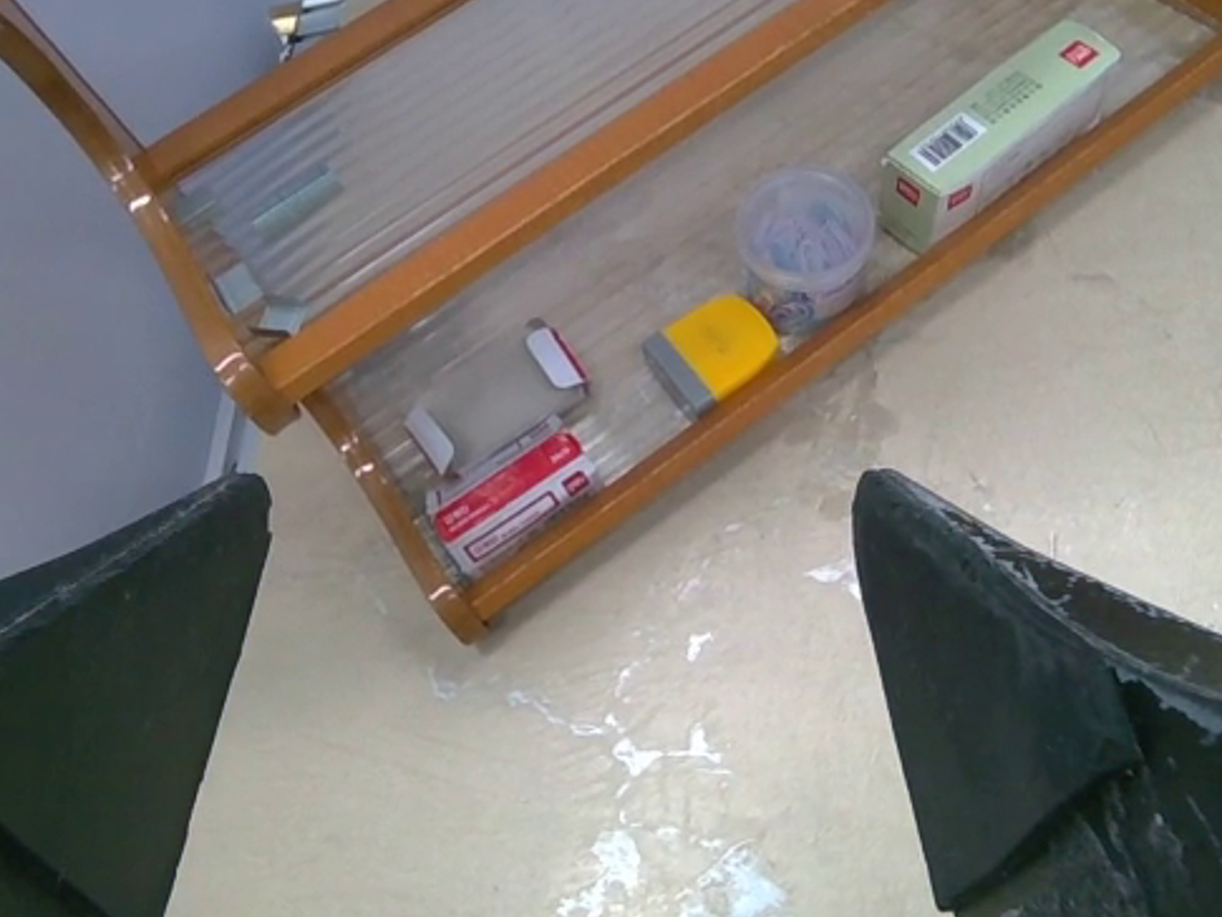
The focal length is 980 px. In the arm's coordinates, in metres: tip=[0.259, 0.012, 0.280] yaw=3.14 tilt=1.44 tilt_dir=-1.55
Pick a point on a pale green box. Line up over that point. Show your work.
Pale green box: at (1039, 99)
Spot straight below the gripper: (740, 793)
Gap right in the image: about 0.161 m
Gap up in the image: about 0.262 m
Image right, in the arm's axes = (cos(yaw), sin(yaw)) = (cos(3.14), sin(3.14)) = (-1.000, 0.002)
Image up, in the arm's axes = (-sin(yaw), cos(yaw)) = (-0.002, -1.000)
Move = gap right * image right + gap up * image up = 0.161 * (-1.000, 0.002) + 0.262 * (-0.002, -1.000) = (-0.162, -0.262) m
New position = tip + move = (0.259, 0.012) + (-0.162, -0.262) = (0.097, -0.250) m
Length of the move = sqrt((-0.162)^2 + (-0.262)^2) = 0.308 m
Lined up before the move (within 0.02 m)? 0.308 >= 0.02, so no
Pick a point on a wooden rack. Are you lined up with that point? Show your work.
Wooden rack: at (575, 94)
Spot straight below the gripper: (740, 793)
Gap right in the image: about -0.027 m
Gap up in the image: about 0.211 m
Image right, in the arm's axes = (cos(yaw), sin(yaw)) = (cos(3.14), sin(3.14)) = (-1.000, 0.002)
Image up, in the arm's axes = (-sin(yaw), cos(yaw)) = (-0.002, -1.000)
Move = gap right * image right + gap up * image up = -0.027 * (-1.000, 0.002) + 0.211 * (-0.002, -1.000) = (0.027, -0.211) m
New position = tip + move = (0.259, 0.012) + (0.027, -0.211) = (0.286, -0.199) m
Length of the move = sqrt(0.027^2 + (-0.211)^2) = 0.213 m
Lined up (within 0.02 m)? 0.213 >= 0.02, so no
